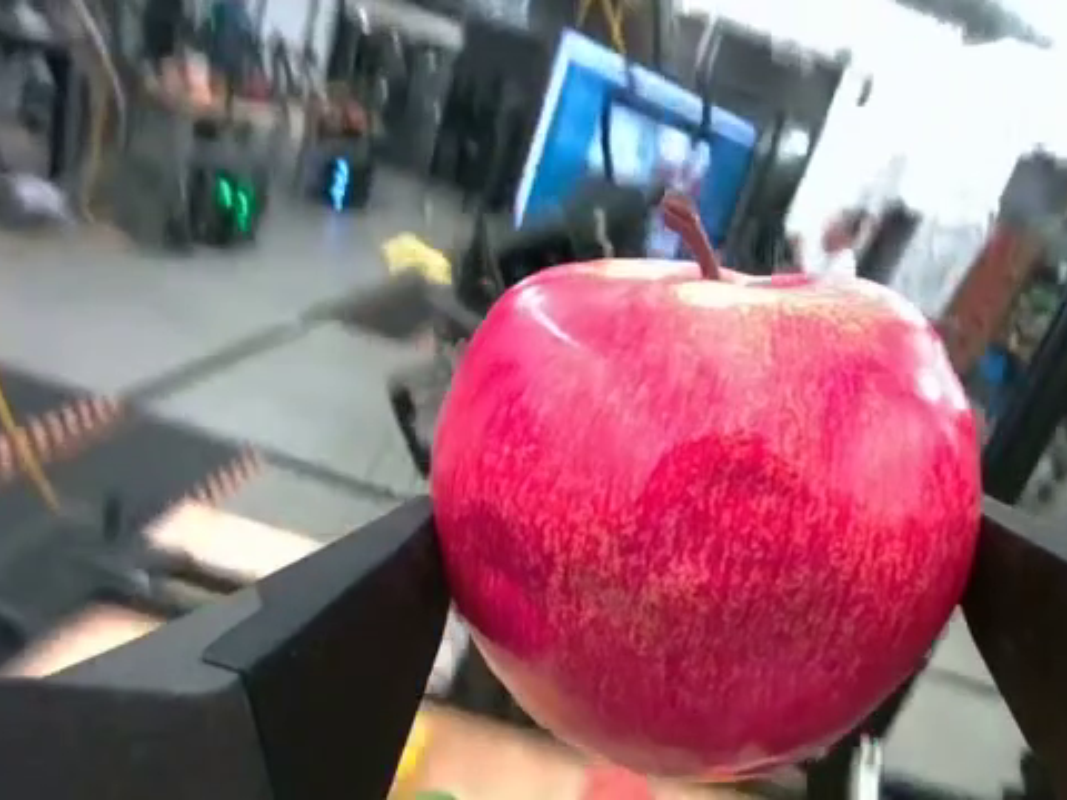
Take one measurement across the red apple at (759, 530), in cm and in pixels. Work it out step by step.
Real size ≈ 6.8 cm
Opposite edges: (450, 392), (949, 615)
Apparent size = √((949 - 450)² + (615 - 392)²) = 547 px
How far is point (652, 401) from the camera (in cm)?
7.9
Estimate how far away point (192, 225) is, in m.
4.126
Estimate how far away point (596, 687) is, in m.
0.086
